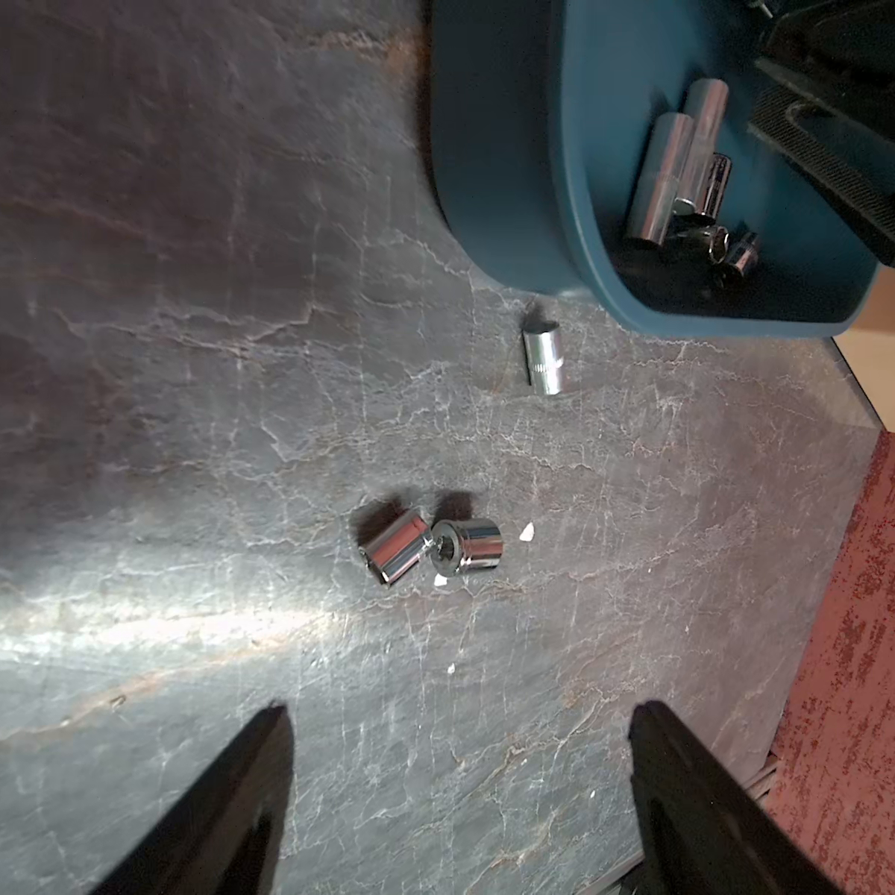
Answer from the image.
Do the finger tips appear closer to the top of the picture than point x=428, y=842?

yes

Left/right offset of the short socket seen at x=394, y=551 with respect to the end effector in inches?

0.8 left

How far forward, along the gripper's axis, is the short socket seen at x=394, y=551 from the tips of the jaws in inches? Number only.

2.7

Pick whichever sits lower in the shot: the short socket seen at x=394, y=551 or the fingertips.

the fingertips

